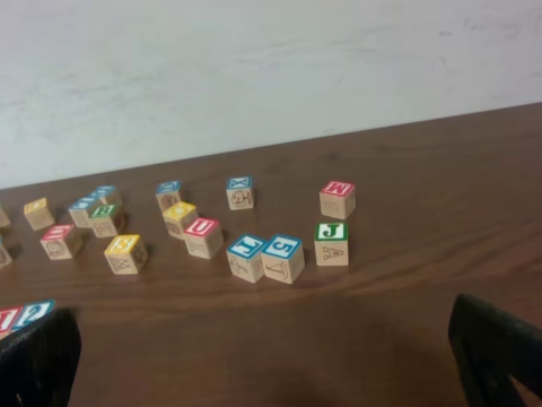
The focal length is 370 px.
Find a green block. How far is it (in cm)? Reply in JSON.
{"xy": [330, 231], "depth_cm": 34.6}
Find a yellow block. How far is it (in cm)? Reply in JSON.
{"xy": [124, 242], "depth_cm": 38.9}
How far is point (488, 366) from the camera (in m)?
0.082
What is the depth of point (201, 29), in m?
0.532
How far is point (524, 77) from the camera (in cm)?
58.7
